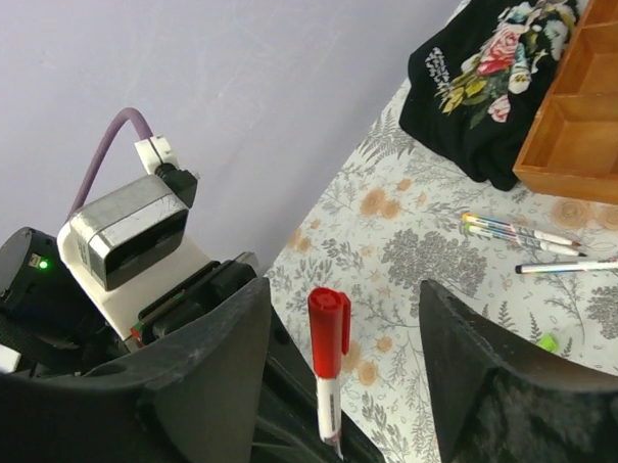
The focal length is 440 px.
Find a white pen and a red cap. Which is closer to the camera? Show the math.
White pen: at (603, 265), depth ≈ 38.6 cm
Red cap: at (329, 308), depth ≈ 14.9 cm
Compare the depths: 14.9 < 38.6
Answer: red cap
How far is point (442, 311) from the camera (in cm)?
11.2
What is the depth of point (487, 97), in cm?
52.3
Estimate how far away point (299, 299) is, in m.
0.663
